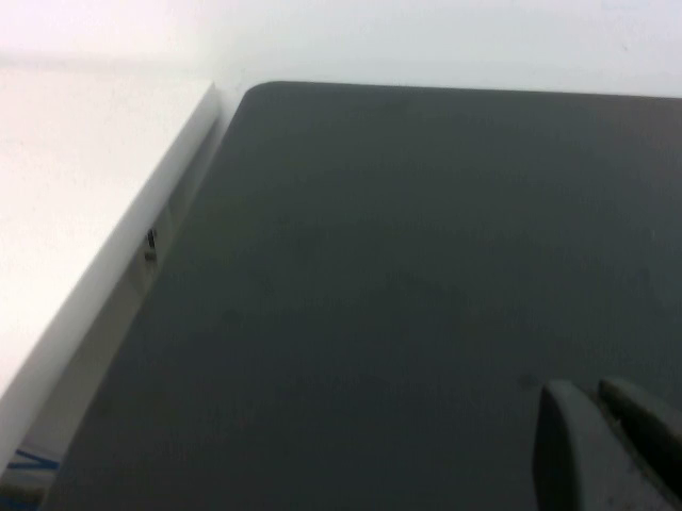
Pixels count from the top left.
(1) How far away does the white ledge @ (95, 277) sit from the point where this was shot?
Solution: About 38.9 centimeters from the camera.
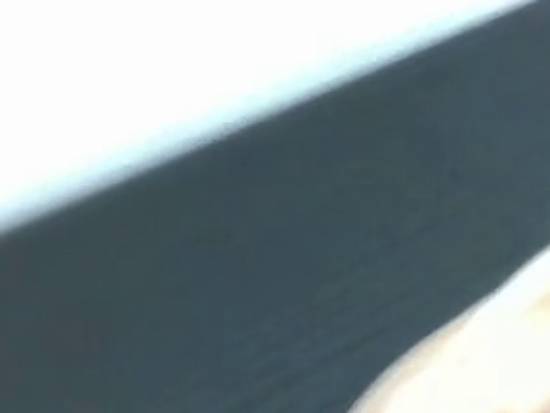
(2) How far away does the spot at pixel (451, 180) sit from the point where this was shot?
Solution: About 36.2 centimeters from the camera.
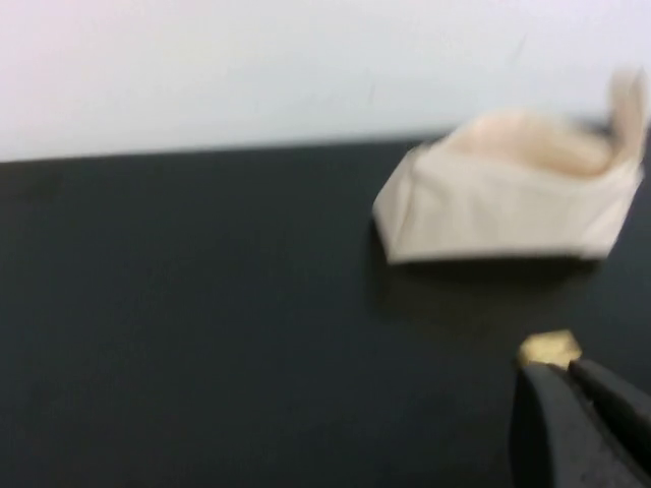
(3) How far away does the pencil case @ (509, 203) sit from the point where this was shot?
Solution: About 45.8 centimeters from the camera.
